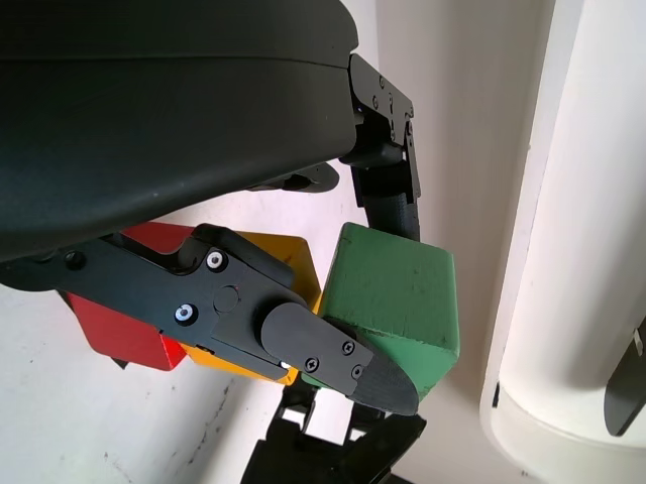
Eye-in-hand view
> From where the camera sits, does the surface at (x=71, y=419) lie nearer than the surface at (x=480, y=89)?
yes
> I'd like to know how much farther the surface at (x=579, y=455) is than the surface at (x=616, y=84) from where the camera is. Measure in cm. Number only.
59.5
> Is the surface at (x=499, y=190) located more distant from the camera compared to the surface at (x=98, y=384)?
yes
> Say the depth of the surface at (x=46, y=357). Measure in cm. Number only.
15.9
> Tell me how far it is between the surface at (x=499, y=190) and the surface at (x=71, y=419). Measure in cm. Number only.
60.5
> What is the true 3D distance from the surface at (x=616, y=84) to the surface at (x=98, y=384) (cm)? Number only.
59.6
